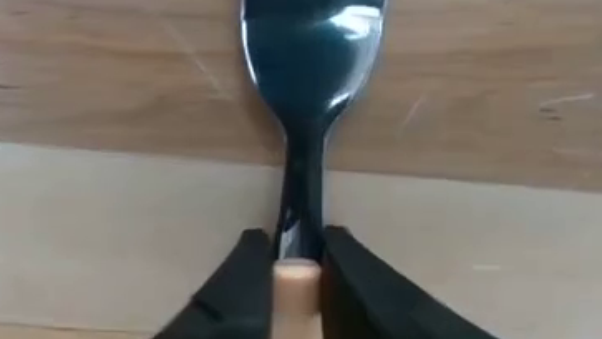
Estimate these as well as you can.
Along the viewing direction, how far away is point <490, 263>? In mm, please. about 114 millimeters
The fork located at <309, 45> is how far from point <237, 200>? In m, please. about 0.033 meters
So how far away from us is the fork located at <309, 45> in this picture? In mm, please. about 84 millimeters
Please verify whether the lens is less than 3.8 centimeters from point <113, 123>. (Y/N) N
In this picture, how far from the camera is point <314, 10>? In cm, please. about 8.3 centimeters
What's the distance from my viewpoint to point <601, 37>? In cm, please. about 9.3 centimeters
